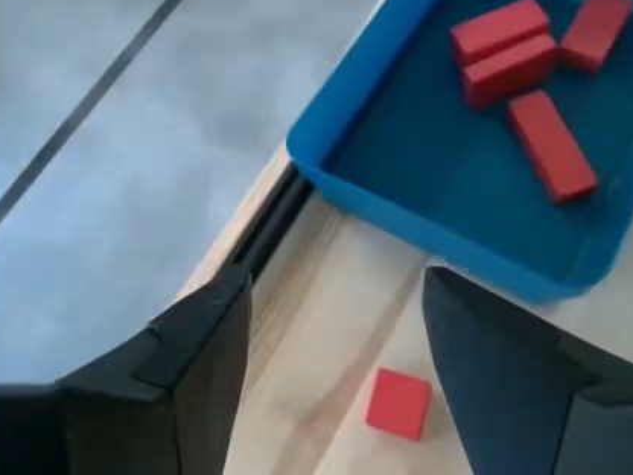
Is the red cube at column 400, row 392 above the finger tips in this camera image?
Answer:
No
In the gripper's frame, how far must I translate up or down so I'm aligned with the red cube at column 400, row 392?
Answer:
125 millimetres down
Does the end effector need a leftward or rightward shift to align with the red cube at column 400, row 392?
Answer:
Right
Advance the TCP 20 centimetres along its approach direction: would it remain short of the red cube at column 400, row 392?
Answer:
No
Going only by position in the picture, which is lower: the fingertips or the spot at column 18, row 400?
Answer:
The spot at column 18, row 400
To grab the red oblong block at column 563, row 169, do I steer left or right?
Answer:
Right
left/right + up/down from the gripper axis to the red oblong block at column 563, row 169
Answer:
151 millimetres to the right / 27 millimetres down
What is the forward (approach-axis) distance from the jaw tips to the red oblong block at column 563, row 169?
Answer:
About 195 millimetres
